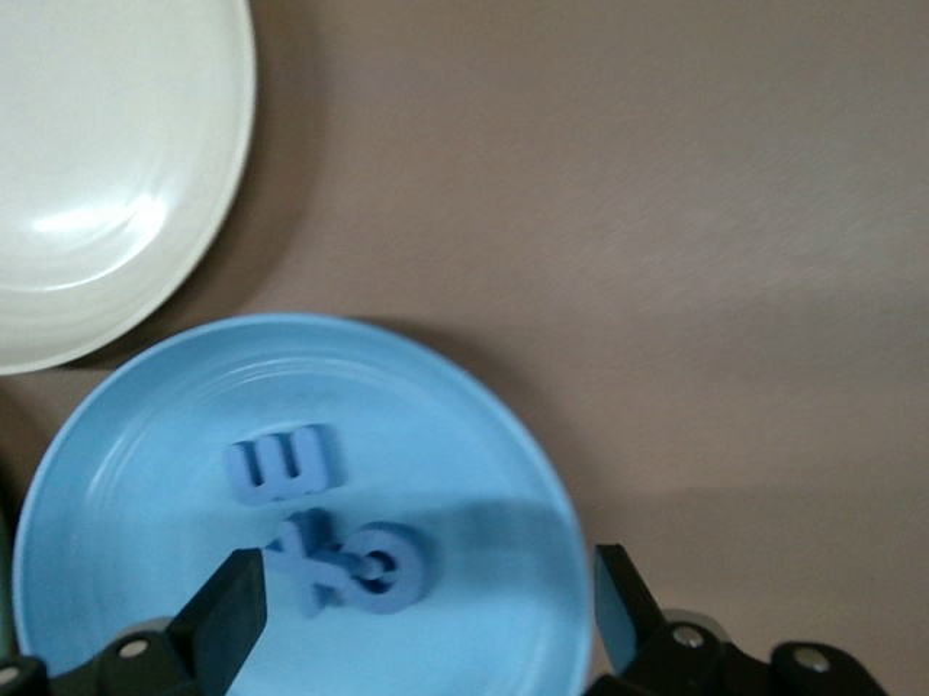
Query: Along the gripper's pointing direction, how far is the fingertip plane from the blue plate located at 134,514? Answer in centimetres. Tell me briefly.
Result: 4 centimetres along the approach axis.
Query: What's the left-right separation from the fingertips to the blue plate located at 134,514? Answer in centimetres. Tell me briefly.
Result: Probably 11 centimetres left.
